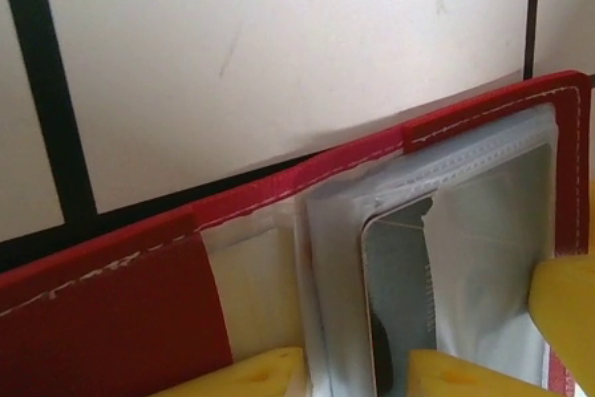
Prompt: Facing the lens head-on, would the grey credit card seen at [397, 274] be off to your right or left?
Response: left

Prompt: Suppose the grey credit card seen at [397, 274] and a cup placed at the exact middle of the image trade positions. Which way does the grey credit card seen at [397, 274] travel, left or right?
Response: left

